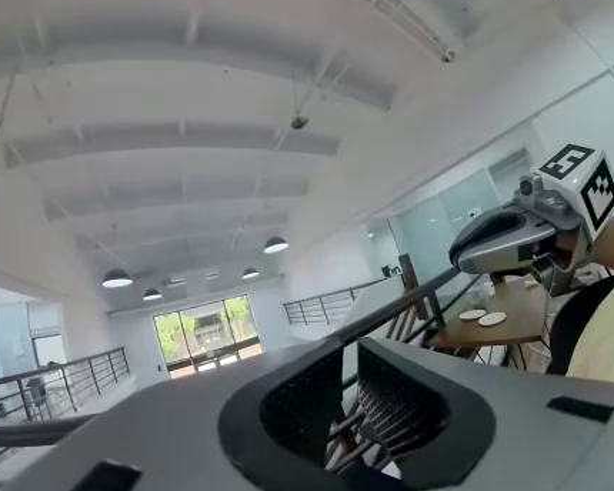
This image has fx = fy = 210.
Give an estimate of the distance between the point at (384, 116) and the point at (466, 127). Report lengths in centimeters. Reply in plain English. A string stretched from the point at (384, 116) to the point at (466, 127) would measure 144.5 cm.
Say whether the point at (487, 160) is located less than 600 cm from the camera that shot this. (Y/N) Y
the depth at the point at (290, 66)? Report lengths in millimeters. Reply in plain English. Relative to the camera, the point at (290, 66) sits at a depth of 2135 mm.
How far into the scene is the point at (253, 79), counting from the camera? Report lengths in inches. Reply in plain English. The depth of the point at (253, 79) is 87.8 in.
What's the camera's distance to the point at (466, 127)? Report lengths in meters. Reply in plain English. Seen from the camera, the point at (466, 127) lies at a depth of 2.098 m.
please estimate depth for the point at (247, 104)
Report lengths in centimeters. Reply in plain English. The point at (247, 104) appears at a camera distance of 267.4 cm.
